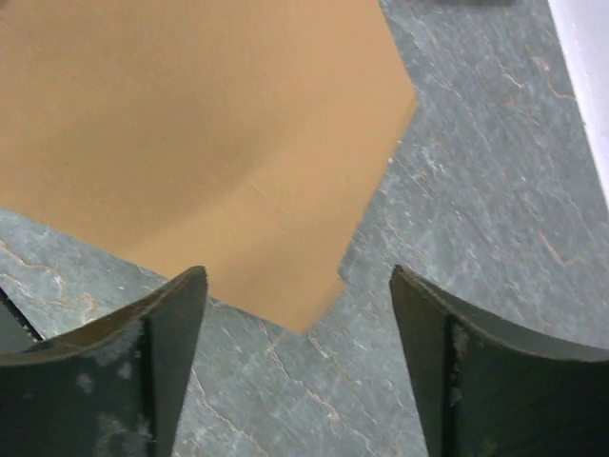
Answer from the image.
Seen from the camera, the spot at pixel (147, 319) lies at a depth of 3.7 inches.
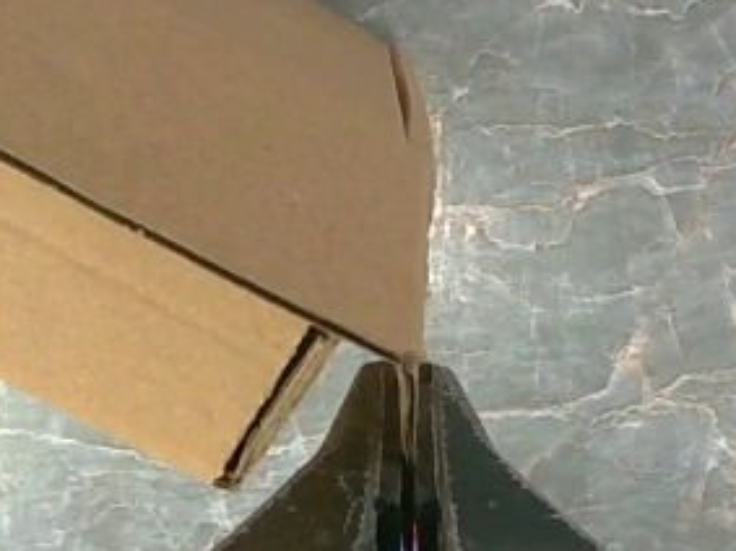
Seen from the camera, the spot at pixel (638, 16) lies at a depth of 12.9 inches.
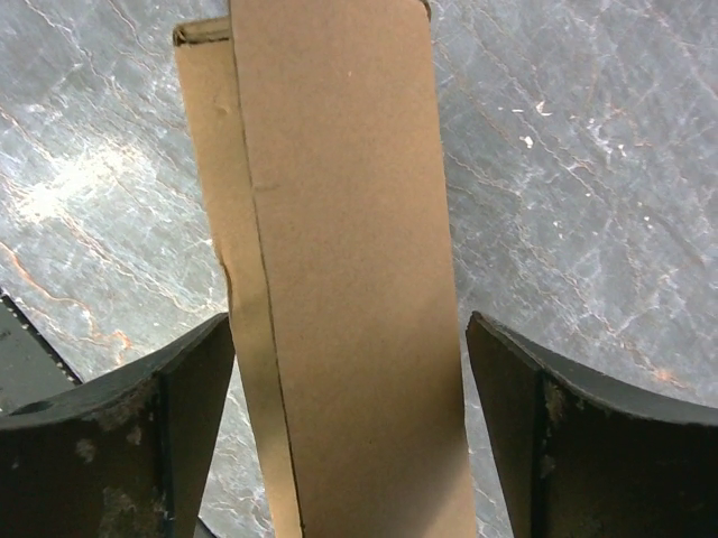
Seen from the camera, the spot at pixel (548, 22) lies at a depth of 11.8 inches.
